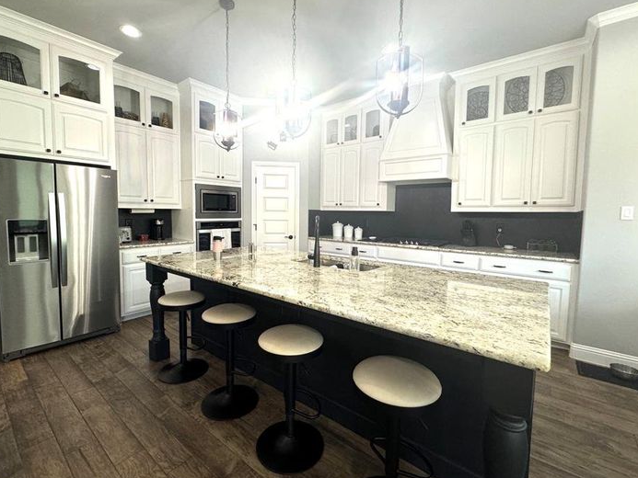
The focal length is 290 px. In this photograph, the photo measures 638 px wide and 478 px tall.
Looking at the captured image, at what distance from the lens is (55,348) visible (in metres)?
2.68

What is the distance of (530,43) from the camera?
2.84m

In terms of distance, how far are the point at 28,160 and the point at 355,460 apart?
3.46m

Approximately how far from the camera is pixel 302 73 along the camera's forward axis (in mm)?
3446

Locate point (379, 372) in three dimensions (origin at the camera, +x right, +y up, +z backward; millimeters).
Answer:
(250, -555, -1231)

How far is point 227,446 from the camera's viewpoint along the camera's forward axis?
5.30 feet

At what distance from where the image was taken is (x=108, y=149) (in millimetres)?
3047

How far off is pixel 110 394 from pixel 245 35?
125 inches

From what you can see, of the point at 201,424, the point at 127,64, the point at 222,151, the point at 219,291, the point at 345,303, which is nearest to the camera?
the point at 345,303

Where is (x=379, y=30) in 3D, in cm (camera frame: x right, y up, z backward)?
(54, 186, -259)

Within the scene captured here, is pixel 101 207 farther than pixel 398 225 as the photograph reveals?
No

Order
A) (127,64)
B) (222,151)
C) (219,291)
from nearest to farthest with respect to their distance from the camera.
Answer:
(219,291)
(127,64)
(222,151)

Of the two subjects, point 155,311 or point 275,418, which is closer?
point 275,418

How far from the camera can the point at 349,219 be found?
4861 millimetres

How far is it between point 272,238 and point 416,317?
4.02 m

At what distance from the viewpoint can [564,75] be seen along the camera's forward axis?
114 inches

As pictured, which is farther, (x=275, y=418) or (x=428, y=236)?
(x=428, y=236)

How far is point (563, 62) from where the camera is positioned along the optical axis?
113 inches

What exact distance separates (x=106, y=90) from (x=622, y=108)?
483 cm

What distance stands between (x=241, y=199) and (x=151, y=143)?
4.63ft

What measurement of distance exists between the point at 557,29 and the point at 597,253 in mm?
2014

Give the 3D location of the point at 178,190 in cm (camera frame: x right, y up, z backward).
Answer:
(-194, 67, -396)

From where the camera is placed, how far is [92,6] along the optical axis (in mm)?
2341
